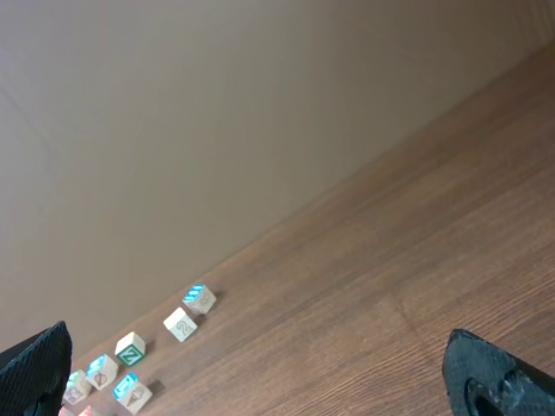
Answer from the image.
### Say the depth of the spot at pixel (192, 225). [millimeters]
634 mm

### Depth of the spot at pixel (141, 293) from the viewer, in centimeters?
66.0 cm

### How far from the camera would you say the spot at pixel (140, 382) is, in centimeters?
45.5 cm

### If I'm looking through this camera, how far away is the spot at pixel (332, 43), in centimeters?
57.3 cm

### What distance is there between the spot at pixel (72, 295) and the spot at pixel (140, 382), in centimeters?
27.0 cm

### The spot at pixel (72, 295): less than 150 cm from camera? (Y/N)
Y

